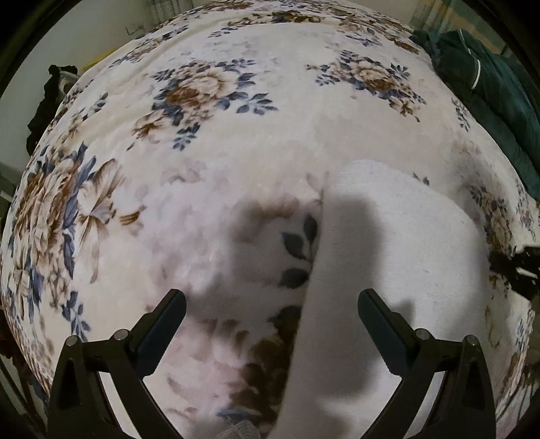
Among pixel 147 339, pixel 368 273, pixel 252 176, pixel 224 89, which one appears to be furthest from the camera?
pixel 224 89

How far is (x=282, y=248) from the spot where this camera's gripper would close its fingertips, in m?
0.051

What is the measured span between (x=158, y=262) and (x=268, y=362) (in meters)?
0.131

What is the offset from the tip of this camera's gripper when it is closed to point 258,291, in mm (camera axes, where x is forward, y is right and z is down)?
(36, -11, 19)

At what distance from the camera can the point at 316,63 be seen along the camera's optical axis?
26.2cm

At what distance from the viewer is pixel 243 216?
0.183m

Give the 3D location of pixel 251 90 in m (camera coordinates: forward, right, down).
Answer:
(0.231, -0.026, -0.181)

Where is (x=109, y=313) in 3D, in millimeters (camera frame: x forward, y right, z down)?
(146, -161, 86)

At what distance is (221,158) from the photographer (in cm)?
19.8

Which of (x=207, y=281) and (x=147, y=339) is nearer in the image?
(x=147, y=339)

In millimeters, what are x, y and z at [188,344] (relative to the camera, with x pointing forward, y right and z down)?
(150, -73, 103)

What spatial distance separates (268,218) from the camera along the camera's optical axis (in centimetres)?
18.4

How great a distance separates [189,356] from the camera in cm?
14.7

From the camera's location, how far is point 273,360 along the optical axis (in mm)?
150

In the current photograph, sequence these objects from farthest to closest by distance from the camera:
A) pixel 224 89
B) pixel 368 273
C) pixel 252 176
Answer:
1. pixel 224 89
2. pixel 252 176
3. pixel 368 273

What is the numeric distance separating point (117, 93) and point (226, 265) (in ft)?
1.238

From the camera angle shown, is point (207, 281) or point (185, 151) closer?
point (207, 281)

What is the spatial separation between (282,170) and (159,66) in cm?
34.1

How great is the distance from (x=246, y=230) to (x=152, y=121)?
0.199 metres

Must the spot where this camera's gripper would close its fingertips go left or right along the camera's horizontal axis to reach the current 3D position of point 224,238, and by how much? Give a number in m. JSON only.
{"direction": "left", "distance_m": 0.040}

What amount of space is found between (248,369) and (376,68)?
0.512 meters

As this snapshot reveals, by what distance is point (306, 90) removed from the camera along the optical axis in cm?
23.6

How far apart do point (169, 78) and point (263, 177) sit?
25.7 centimetres

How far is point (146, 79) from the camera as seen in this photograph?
247mm

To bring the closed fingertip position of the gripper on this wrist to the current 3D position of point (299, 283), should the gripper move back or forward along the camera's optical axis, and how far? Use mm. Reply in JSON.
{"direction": "forward", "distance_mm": 40}

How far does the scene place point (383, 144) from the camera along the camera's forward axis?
21.5cm

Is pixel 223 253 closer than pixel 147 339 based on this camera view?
No
